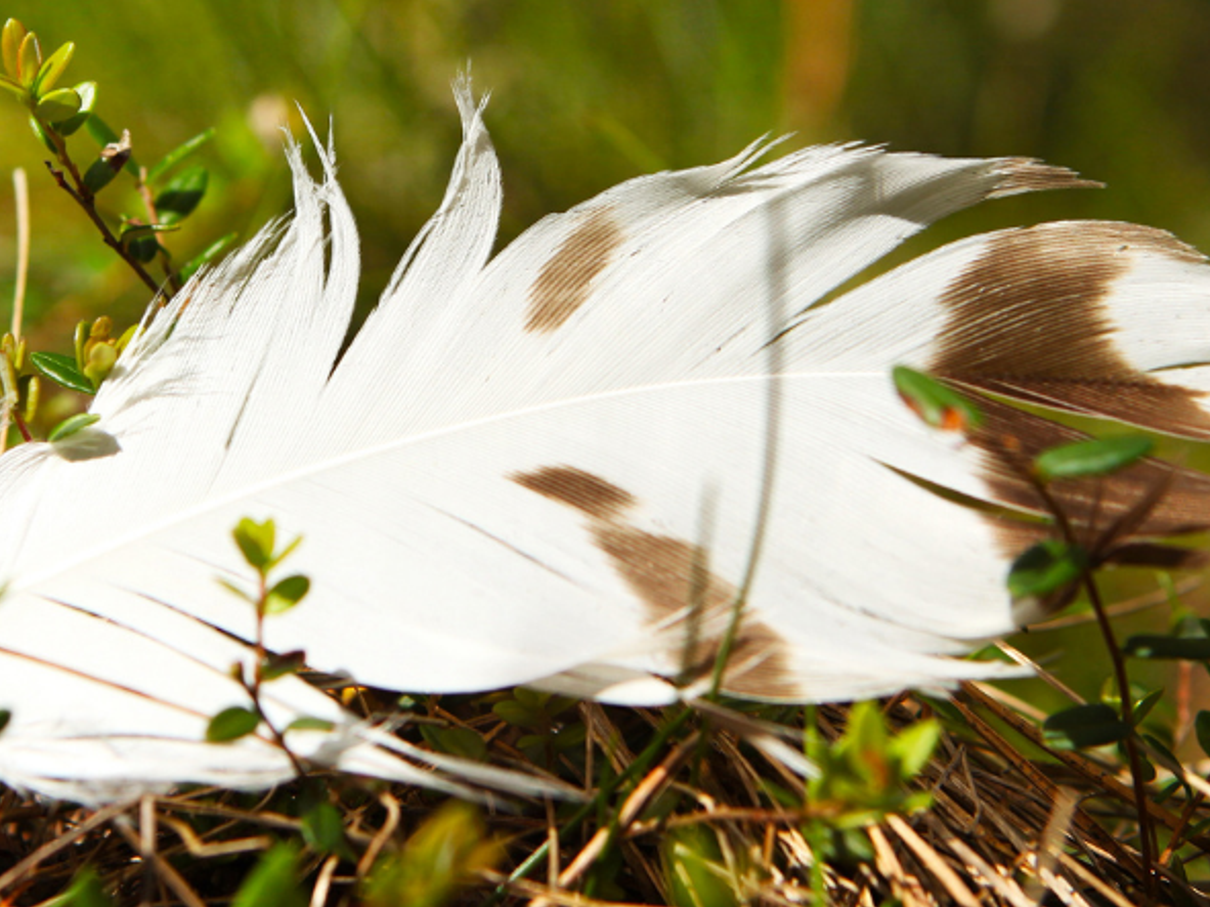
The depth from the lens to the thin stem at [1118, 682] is 7.5 centimetres.
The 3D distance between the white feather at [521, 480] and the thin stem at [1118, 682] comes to 3.4 centimetres.
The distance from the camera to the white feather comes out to 8.3 centimetres.
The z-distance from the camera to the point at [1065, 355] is 8.2 centimetres.
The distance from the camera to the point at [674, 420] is 8.4 centimetres.
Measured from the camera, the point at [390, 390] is 8.7 centimetres away.
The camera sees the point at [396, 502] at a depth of 8.4 centimetres.
